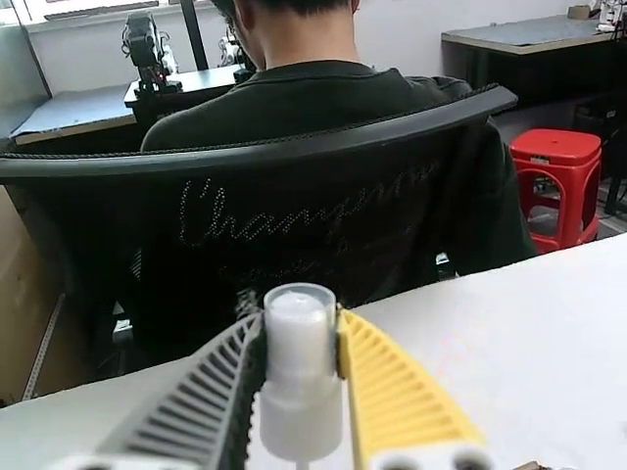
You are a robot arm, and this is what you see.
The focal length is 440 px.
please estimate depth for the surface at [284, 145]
34.7 cm
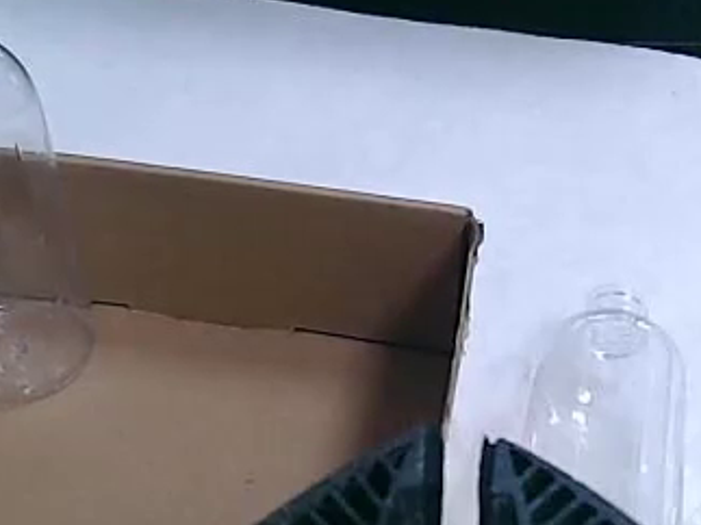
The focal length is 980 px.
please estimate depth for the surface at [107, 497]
25.0 cm
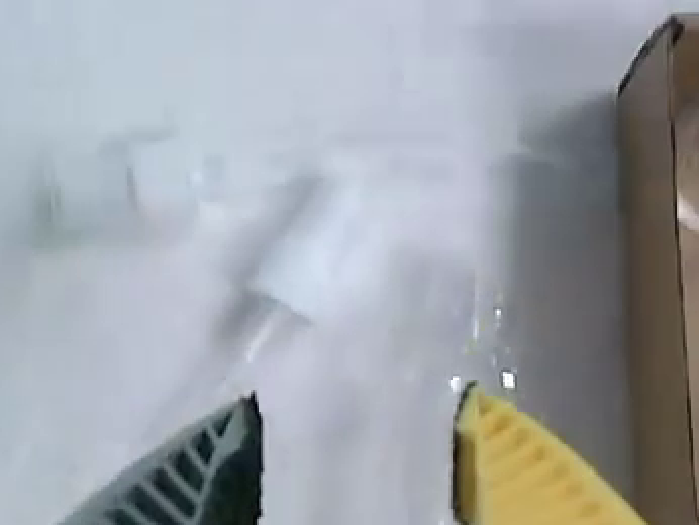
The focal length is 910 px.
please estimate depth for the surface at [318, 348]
26.4 cm
